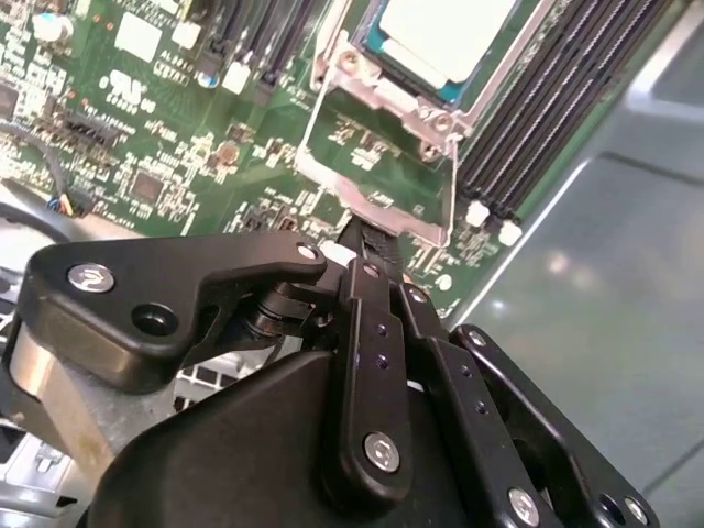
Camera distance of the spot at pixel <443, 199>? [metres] 0.206 metres
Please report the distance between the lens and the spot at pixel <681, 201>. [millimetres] 151 millimetres
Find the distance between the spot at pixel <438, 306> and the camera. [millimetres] 233 millimetres
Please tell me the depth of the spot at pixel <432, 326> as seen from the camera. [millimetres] 118 millimetres
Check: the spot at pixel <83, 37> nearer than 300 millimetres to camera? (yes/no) Yes
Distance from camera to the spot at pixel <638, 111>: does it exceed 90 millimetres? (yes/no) Yes
